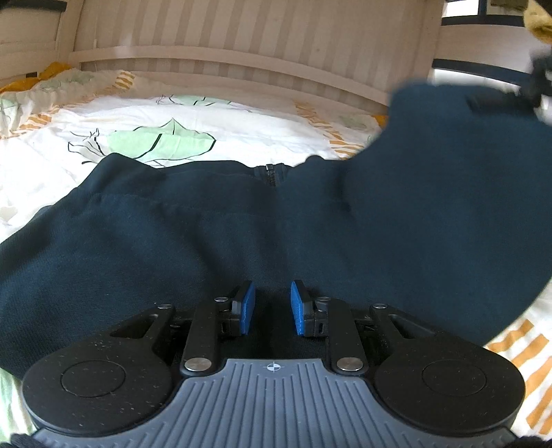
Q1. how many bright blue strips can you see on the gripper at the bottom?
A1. there are two bright blue strips.

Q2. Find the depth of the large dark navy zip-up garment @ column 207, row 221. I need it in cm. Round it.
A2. 17

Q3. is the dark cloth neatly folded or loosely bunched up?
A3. it's loosely bunched up.

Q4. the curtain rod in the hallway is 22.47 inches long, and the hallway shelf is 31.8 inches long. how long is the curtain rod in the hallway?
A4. the curtain rod in the hallway is 22.47 inches long.

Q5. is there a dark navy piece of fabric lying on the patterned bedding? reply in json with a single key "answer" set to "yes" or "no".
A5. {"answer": "yes"}

